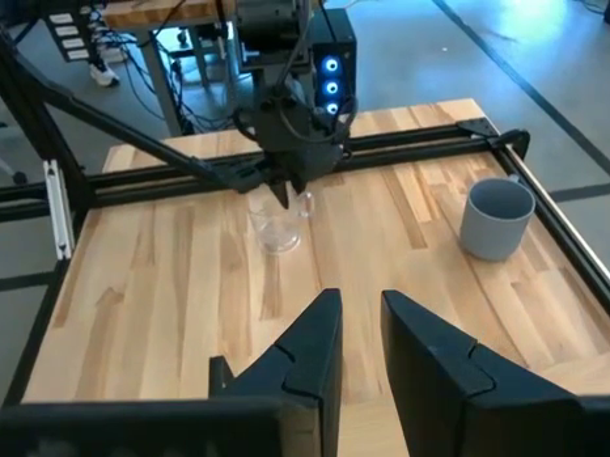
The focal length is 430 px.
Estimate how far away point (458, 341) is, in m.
0.08
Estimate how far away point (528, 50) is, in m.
3.04
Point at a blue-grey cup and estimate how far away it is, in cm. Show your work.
Location: (499, 208)
Edges: (486, 260), (507, 178)
Size in the image = sqrt((507 - 486)^2 + (260 - 178)^2) = 85 px
True size: about 11.5 cm
Distance from the camera = focal length * true size / size in the image = 430 * 11.5 / 85 = 58.2 cm
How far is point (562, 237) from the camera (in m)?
0.62
